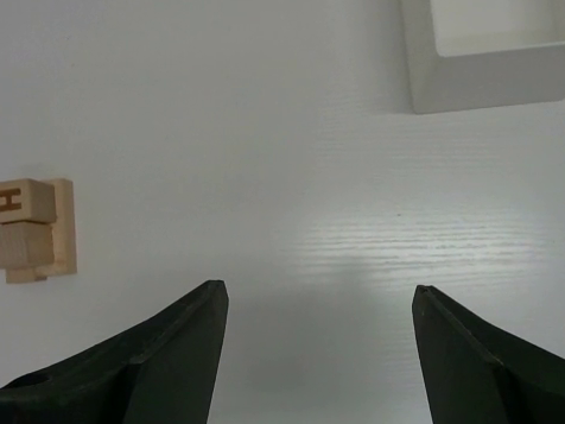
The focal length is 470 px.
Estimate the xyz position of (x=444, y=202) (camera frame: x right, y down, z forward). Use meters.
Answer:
(0.124, -0.007, 0.347)

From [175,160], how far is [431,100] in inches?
7.96

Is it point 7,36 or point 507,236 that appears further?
point 7,36

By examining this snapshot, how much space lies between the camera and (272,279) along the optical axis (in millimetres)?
359

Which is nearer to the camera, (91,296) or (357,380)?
(357,380)

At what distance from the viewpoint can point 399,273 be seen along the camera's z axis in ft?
1.133

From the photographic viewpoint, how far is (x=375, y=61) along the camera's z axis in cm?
36.8

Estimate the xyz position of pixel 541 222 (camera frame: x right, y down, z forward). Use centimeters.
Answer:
(19.5, 0.8, 33.5)

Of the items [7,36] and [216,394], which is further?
[7,36]

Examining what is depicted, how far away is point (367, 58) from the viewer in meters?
0.369

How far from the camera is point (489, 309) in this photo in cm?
33.3

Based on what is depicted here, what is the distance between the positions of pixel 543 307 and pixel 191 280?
26.6cm

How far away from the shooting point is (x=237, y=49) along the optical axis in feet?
1.263

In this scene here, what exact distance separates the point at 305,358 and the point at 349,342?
35 millimetres

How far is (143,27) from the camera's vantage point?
0.399 metres

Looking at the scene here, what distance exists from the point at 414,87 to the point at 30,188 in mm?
289

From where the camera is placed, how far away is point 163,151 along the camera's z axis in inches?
15.09
